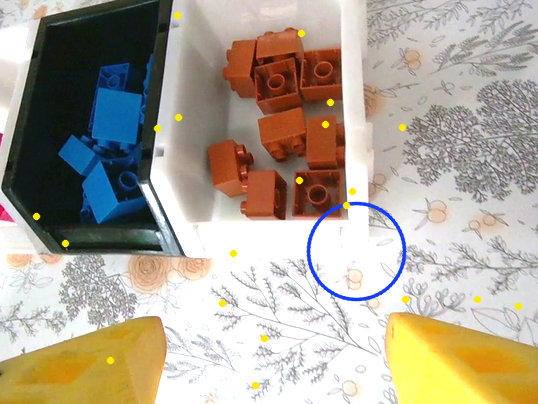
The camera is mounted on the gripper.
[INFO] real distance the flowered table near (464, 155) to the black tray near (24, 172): 0.304 m
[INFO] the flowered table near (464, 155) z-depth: 0.223 m
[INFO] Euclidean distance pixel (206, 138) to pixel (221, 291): 0.112 m
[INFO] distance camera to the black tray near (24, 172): 0.238 m
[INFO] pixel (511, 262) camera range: 0.201 m
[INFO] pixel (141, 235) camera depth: 0.233 m
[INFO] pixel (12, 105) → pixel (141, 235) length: 0.140 m
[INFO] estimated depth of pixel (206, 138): 0.242 m
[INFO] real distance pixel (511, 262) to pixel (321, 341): 0.126 m
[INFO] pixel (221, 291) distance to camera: 0.251 m
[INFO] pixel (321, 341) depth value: 0.222 m
